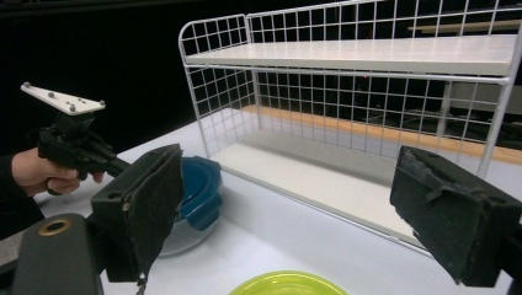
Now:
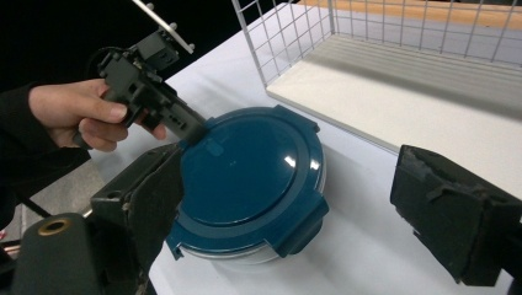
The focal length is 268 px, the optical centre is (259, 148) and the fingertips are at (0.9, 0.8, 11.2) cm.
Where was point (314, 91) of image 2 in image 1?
[243, 161]
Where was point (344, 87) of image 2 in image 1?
[264, 160]
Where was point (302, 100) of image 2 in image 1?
[234, 166]
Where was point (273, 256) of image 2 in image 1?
[187, 245]
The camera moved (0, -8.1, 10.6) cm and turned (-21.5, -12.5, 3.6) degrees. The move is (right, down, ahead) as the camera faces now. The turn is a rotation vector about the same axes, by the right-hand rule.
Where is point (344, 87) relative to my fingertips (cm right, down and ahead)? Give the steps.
Match in image 1: (264, 160)
Lens distortion: small
With the camera's turn undone = (264, 160) rotated by (21.5, 12.5, -3.6) degrees = (324, 52)
Disparity in y = 52 - 87 = -35 px
Pixels from centre = 52 - 148 = -96 px
Depth = (focal length * move down - pixels from centre * move ahead) / disparity = (268 * (-8.1) - (-96) * 10.6) / (-35) = (-2170.8 - (-1017.6)) / (-35) = -1153.2 / (-35) = 32.9 cm
Right of the camera = (x - centre x) * depth / focal length = (344 - 259) * 32.9 / 268 = 10.4 cm
Down from the camera = (y - centre y) * depth / focal length = (87 - 148) * 32.9 / 268 = -7.5 cm
Offset = (right, down, depth) - fingertips = (10.4, -7.5, 32.9) - (0.9, 0.8, 11.2) = (9.5, -8.3, 21.7) cm
If I closed now, would that point be between the fingertips? no
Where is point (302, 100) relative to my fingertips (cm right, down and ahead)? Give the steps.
Match in image 1: (234, 166)
Lens distortion: small
With the camera's turn undone = (234, 166) rotated by (21.5, 12.5, -3.6) degrees = (292, 62)
Disparity in y = 62 - 100 = -38 px
Pixels from centre = 62 - 148 = -86 px
Depth = (focal length * move down - pixels from centre * move ahead) / disparity = (268 * (-8.1) - (-86) * 10.6) / (-38) = (-2170.8 - (-911.6)) / (-38) = -1259.2 / (-38) = 33.1 cm
Right of the camera = (x - centre x) * depth / focal length = (302 - 259) * 33.1 / 268 = 5.3 cm
Down from the camera = (y - centre y) * depth / focal length = (100 - 148) * 33.1 / 268 = -5.9 cm
Offset = (right, down, depth) - fingertips = (5.3, -5.9, 33.1) - (0.9, 0.8, 11.2) = (4.4, -6.7, 21.9) cm
If I closed now, would that point be between the fingertips? no
